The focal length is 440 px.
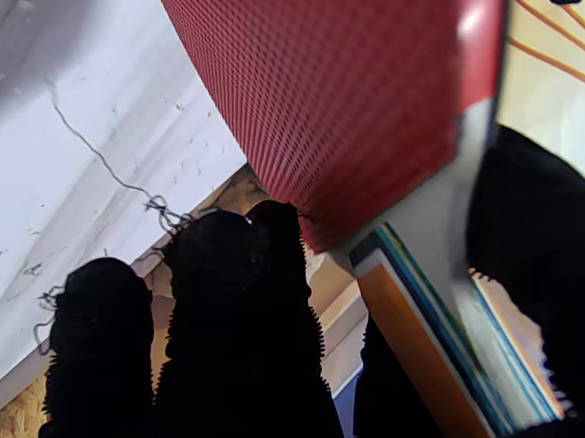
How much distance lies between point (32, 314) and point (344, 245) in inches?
13.60

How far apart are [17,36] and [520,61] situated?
2.154 feet

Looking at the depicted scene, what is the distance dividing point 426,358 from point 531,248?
32mm

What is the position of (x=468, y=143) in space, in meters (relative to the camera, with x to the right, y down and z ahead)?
(0.028, -0.012, 0.069)

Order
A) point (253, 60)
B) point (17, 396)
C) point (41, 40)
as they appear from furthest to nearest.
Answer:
point (17, 396), point (41, 40), point (253, 60)

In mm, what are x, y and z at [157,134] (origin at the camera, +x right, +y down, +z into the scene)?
(-92, -57, 299)

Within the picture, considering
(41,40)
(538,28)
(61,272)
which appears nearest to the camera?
(41,40)

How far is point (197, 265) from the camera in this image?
8.2cm

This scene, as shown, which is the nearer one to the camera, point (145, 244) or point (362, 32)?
point (362, 32)

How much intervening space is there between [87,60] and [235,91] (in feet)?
0.427

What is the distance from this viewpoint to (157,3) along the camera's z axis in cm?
21.2

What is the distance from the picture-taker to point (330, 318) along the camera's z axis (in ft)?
1.726

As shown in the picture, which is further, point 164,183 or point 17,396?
point 17,396

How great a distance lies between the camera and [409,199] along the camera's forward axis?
0.078m

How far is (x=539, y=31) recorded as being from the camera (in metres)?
0.648

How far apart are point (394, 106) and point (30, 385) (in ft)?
1.997

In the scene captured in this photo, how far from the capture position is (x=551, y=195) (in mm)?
65

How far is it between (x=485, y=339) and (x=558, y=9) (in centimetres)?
77.1

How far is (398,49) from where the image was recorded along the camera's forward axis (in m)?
0.067

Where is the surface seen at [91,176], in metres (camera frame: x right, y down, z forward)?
(-0.127, -0.026, 0.275)

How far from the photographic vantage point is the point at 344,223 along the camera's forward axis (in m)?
0.094

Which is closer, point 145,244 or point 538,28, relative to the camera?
point 145,244

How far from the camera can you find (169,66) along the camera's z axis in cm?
25.5
